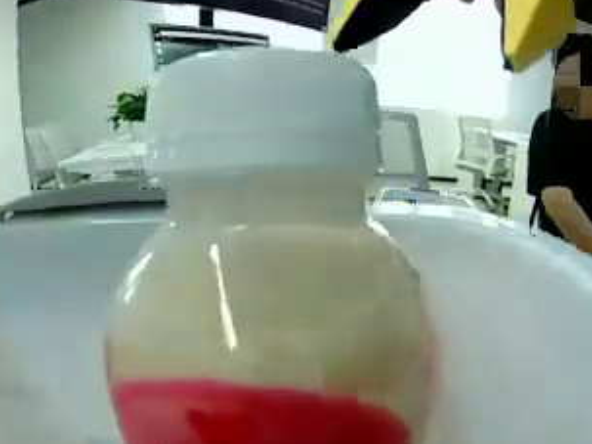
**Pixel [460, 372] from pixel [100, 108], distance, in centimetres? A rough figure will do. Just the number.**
474

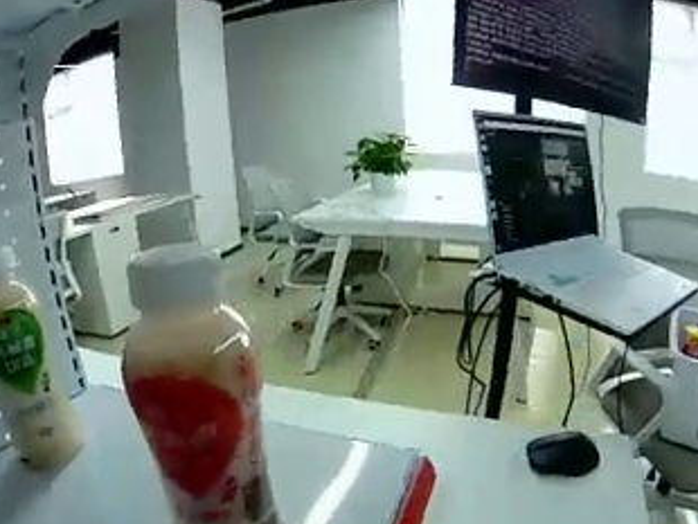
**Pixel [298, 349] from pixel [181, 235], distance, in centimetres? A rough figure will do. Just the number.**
203

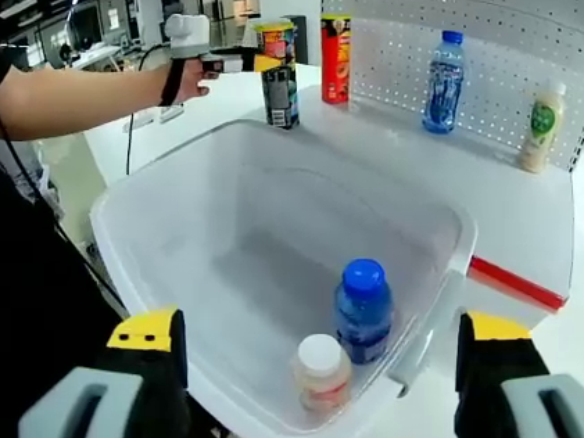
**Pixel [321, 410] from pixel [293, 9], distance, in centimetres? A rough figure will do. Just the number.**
341

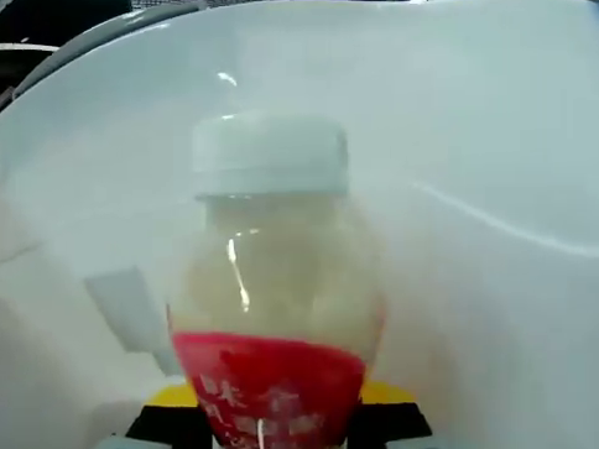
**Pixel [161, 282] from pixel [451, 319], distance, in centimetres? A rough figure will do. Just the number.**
14

